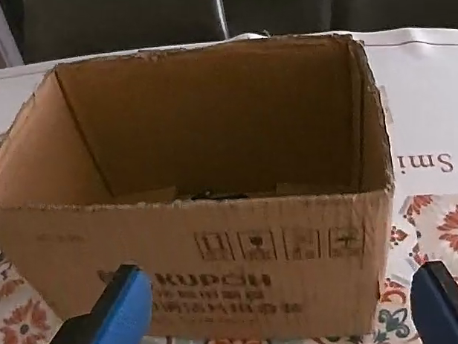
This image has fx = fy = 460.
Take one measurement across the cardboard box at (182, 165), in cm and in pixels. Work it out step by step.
True span ≈ 19.6 cm
Opposite edges: (178, 50), (188, 336)
Span in pixels = √((188 − 178)² + (336 − 50)²) = 286 px
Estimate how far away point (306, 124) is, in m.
0.342
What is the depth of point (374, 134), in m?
0.246
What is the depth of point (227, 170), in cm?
37.9
